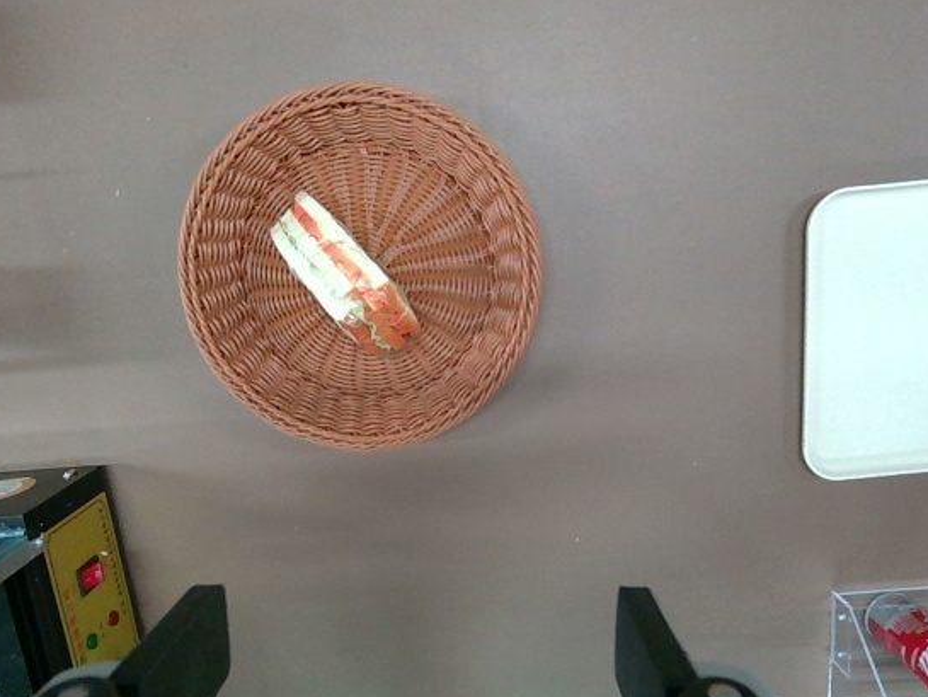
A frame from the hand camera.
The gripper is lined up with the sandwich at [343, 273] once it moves 3 in to the left and 3 in up.
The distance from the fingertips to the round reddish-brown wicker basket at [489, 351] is 16 in.
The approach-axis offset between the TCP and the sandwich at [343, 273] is 13 in.
